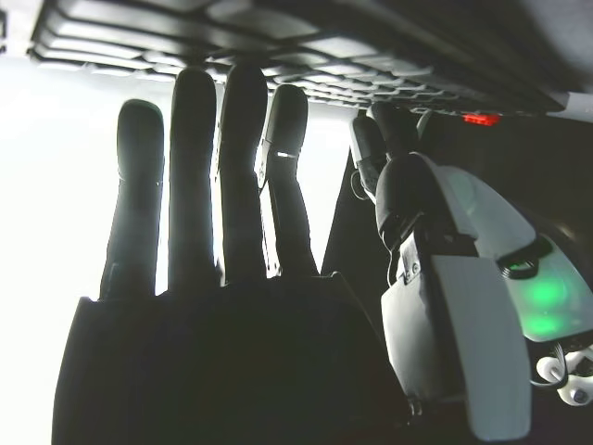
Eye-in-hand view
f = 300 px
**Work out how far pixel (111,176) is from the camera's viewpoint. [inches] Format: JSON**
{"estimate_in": 12.8}

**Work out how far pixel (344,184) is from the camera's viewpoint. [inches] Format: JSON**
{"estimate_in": 19.6}

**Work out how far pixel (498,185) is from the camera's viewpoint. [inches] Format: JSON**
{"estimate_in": 19.1}

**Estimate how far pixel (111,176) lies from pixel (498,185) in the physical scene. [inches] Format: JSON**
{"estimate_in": 22.4}

